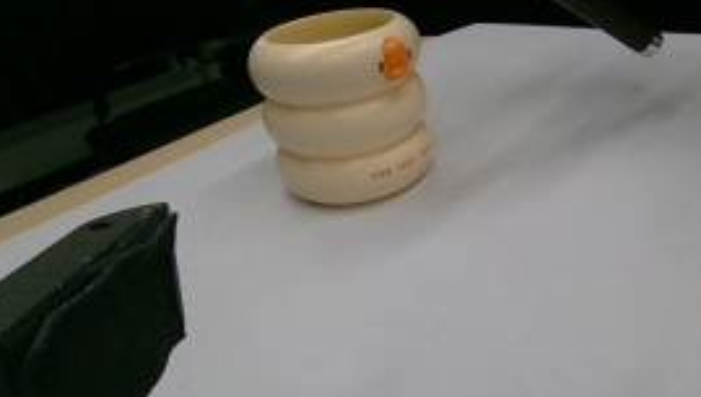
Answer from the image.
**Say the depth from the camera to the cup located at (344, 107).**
Approximately 32.0cm.

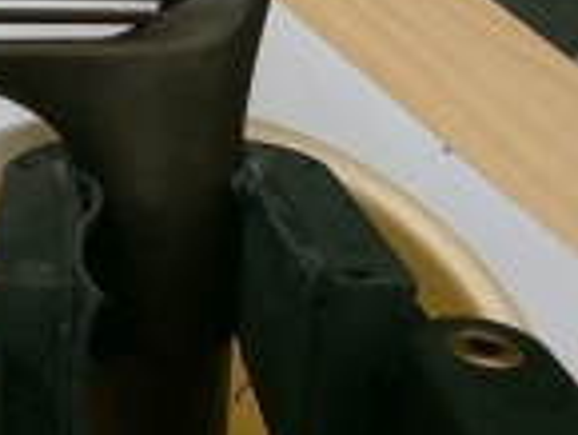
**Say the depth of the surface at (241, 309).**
Approximately 9.7cm.

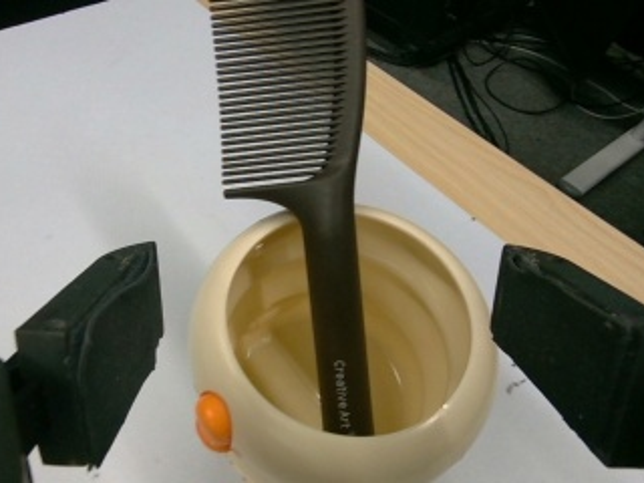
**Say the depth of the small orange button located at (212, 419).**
Approximately 12.4cm.

